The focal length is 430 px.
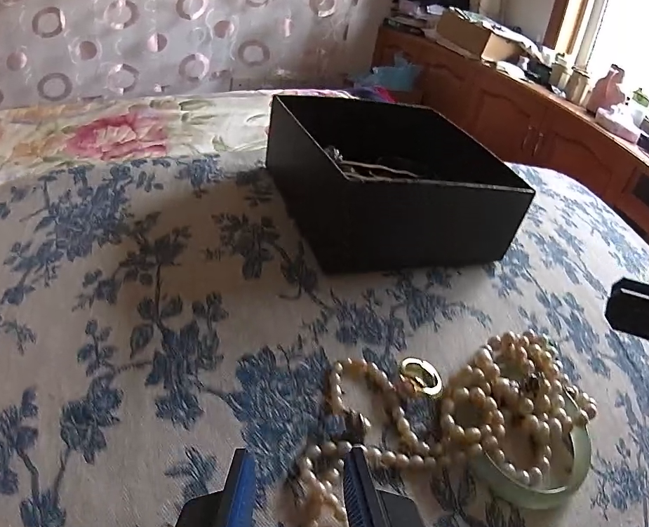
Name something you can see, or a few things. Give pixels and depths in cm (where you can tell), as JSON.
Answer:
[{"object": "pale green bangle", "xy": [546, 476]}, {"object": "gold ring", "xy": [420, 377]}, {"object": "black open box", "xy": [399, 192], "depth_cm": 20.1}, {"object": "flowered bedspread", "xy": [90, 135], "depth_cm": 98.4}]

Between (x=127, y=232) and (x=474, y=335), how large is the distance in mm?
197

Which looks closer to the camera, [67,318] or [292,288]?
[67,318]

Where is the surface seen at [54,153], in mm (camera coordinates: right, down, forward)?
(-652, -308, 900)

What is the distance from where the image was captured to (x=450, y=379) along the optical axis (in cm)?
17.9

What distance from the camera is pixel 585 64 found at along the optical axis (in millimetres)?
1651

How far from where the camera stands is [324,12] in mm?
1893

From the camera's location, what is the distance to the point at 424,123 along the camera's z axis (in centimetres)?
31.8

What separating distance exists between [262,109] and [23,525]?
1.267m

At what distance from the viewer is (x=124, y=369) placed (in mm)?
158

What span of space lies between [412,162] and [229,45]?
1883 mm

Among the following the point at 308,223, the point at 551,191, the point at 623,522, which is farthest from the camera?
the point at 551,191

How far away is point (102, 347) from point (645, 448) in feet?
0.918

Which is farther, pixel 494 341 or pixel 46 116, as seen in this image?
pixel 46 116

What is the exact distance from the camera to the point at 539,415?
16.5 centimetres

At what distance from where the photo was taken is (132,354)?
0.540ft

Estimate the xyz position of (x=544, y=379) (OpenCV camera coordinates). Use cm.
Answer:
(9.9, 4.7, 17.0)

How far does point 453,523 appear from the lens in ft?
0.429
